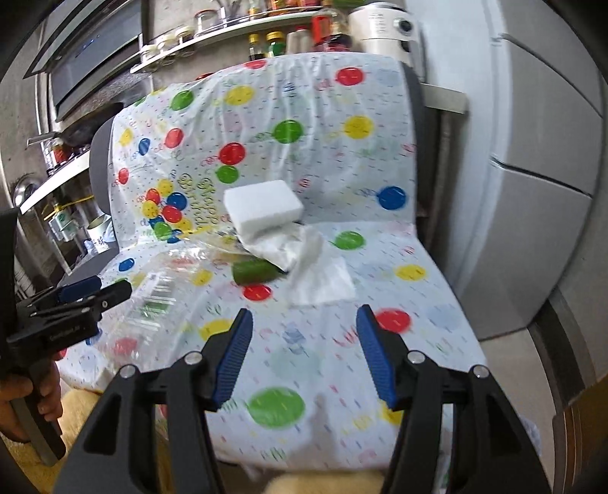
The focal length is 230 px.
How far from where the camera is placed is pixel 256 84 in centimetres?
33.7

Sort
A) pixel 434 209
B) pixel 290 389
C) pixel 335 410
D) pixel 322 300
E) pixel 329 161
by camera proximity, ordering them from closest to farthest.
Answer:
pixel 335 410
pixel 290 389
pixel 322 300
pixel 329 161
pixel 434 209

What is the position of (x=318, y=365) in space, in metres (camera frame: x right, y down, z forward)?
(0.015, 0.113, 0.223)

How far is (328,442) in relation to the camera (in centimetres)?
15.8

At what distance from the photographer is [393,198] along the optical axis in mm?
391

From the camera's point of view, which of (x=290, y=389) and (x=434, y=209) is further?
(x=434, y=209)

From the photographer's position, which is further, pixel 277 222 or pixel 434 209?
pixel 434 209

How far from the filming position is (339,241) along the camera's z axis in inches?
16.24

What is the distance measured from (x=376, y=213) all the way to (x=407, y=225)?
66 millimetres

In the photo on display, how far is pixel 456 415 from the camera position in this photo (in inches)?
2.18

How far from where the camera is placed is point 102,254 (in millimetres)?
470

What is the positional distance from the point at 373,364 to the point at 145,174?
0.54m

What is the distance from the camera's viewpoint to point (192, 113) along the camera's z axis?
1.140 feet

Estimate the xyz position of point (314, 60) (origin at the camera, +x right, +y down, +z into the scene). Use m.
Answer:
(0.020, -0.358, 0.319)

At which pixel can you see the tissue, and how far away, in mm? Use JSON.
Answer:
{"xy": [304, 262], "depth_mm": 326}

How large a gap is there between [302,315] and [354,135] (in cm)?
30.1

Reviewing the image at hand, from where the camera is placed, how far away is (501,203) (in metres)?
0.34

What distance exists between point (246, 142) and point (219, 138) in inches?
2.09

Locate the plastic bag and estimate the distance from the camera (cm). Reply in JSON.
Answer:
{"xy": [159, 289], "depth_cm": 32.5}
